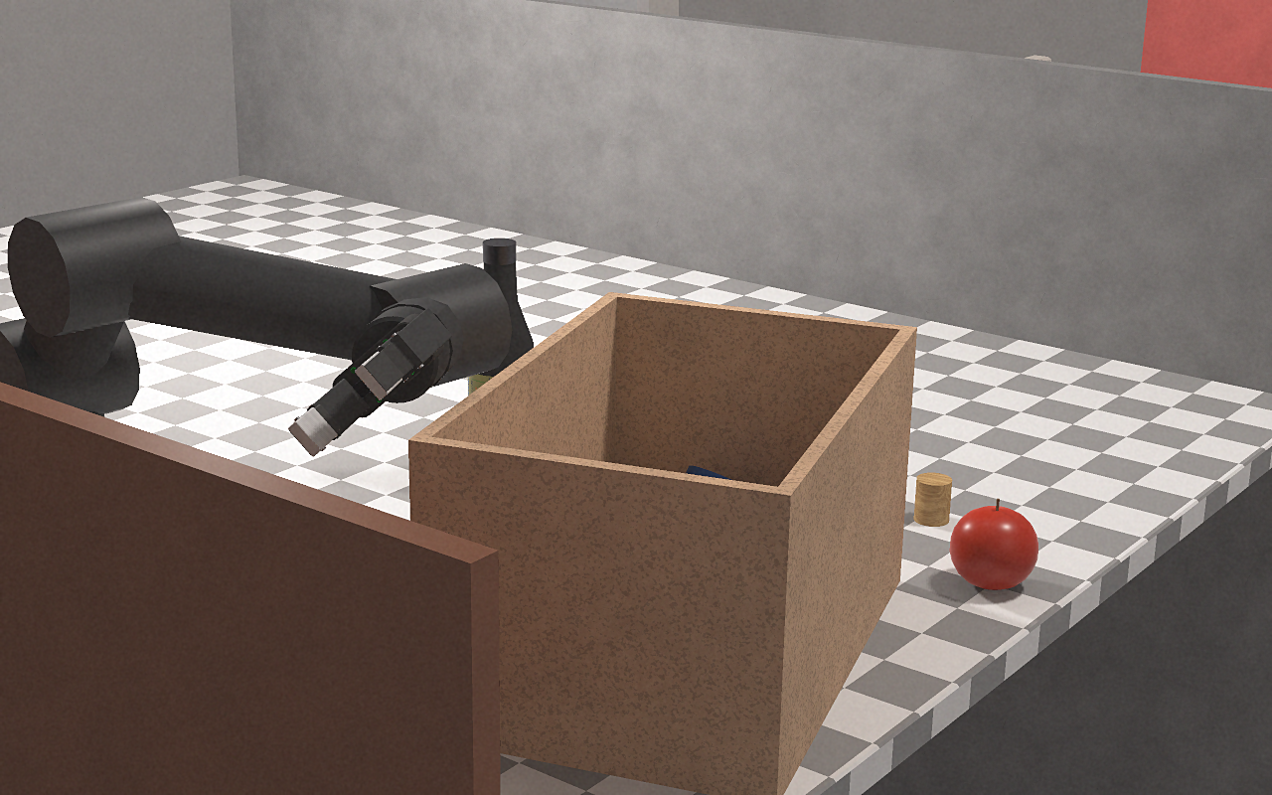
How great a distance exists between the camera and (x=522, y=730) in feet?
4.278

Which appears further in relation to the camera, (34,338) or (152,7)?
(152,7)

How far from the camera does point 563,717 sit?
1289 mm

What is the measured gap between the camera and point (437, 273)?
1.587 m

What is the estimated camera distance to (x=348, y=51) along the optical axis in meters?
2.774

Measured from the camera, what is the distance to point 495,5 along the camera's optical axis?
258.4 centimetres

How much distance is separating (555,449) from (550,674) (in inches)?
10.11

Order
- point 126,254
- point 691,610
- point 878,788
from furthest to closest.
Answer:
point 878,788 > point 126,254 > point 691,610

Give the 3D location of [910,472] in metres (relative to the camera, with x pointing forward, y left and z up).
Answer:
(1.827, -0.261, -0.071)

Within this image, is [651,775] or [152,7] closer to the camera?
[651,775]

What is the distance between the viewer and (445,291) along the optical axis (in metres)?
1.563

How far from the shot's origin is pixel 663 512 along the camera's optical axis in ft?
3.989

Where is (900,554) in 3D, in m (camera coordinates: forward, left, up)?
(1.580, -0.218, -0.129)

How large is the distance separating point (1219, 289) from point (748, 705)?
1.049 metres

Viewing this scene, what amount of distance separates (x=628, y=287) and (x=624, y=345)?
0.819 m

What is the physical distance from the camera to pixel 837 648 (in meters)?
1.379

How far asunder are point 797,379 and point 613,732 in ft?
1.291
